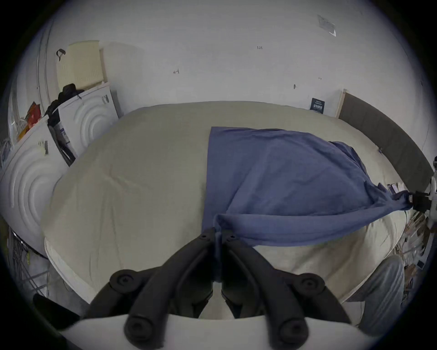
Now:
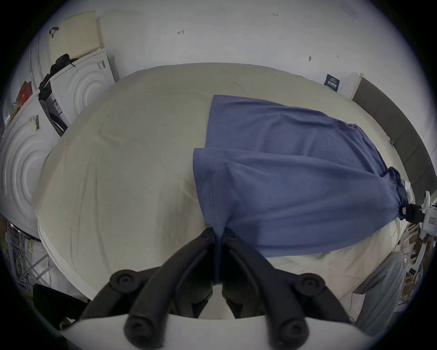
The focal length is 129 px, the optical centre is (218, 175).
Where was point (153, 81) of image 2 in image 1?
[153, 123]
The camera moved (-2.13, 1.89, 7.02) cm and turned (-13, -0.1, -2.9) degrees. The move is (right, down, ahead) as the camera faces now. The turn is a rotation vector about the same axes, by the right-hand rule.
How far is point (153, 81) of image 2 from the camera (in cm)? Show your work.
In image 1: (153, 123)
Lens distortion: too large to triangulate
Depth ≈ 43.0 cm
